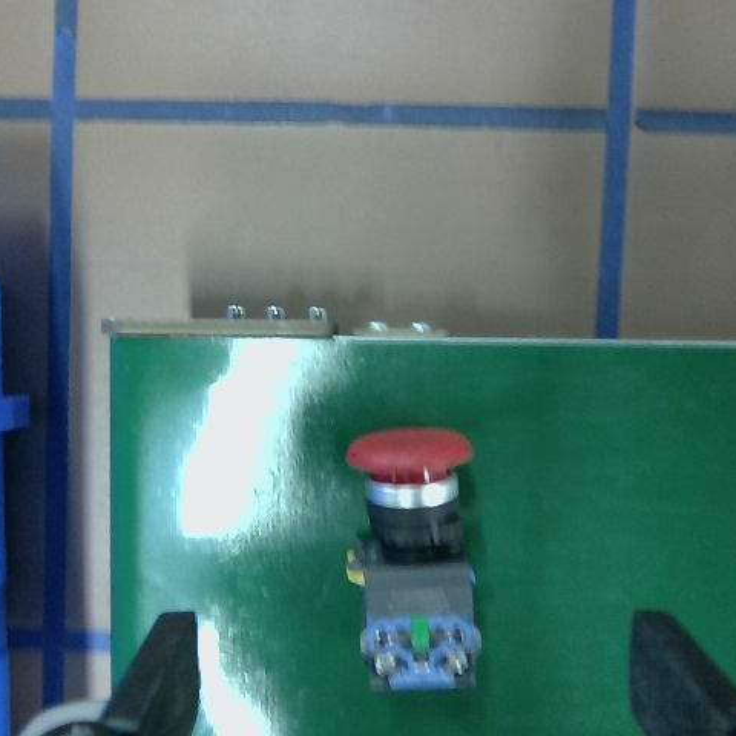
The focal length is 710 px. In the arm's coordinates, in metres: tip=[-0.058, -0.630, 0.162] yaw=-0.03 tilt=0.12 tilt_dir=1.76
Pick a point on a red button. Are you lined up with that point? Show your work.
Red button: at (411, 535)
Spot straight below the gripper: (411, 543)
Error right in the picture ≈ 0.000 m
Error up in the picture ≈ 0.002 m
Picture right, in the arm's axes = (cos(yaw), sin(yaw)) = (cos(-0.03), sin(-0.03)) = (1.000, -0.030)
Picture up, in the arm's axes = (-sin(yaw), cos(yaw)) = (0.030, 1.000)
Move = error right × picture right + error up × picture up = 0.000 × (1.000, -0.030) + 0.002 × (0.030, 1.000) = (0.000, 0.002) m
Target = tip + move = (-0.058, -0.630) + (0.000, 0.002) = (-0.058, -0.628) m
Length of the move = √(0.000² + 0.002²) = 0.002 m
Lined up (within 0.02 m)? 0.002 < 0.02, so yes
